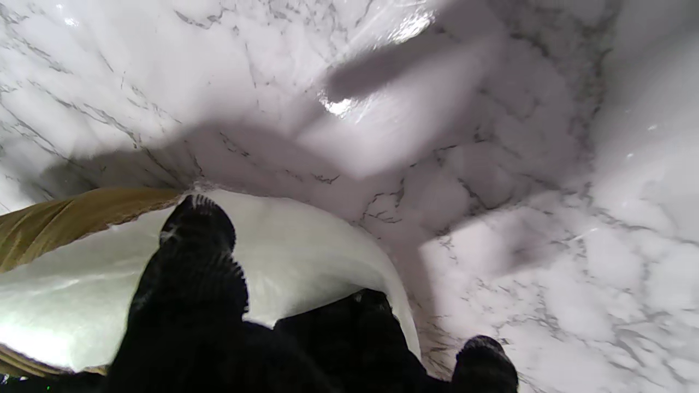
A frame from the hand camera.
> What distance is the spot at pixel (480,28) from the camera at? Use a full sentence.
The camera's distance to the spot at pixel (480,28) comes out to 11.5cm.
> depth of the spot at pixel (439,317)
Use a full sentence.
Relative to the camera, the spot at pixel (439,317) sits at a depth of 23.3cm.
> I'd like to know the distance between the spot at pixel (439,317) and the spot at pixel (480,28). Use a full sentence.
The spot at pixel (439,317) and the spot at pixel (480,28) sit about 19.6cm from each other.
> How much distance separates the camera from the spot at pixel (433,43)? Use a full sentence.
The camera's distance to the spot at pixel (433,43) comes out to 12.3cm.
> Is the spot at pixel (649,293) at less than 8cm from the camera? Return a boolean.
False
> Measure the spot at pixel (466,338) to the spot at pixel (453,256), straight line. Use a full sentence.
The 3D distance between the spot at pixel (466,338) and the spot at pixel (453,256) comes to 9.1cm.
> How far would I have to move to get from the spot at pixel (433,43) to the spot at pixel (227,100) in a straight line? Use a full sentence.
As the crow flies, the spot at pixel (433,43) to the spot at pixel (227,100) is 11.5cm.
